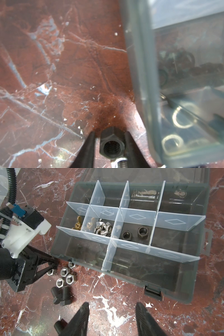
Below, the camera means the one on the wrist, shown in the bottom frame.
Guess how far the black screw located at (59, 325) is from the lens. 22.6 cm
I want the depth gap: how far behind pixel (82, 227) is pixel (60, 262)? 6.7 cm
distance camera pixel (158, 294) 15.7 cm
Checking: how far is pixel (151, 325) from my camera right now? 6.4 cm
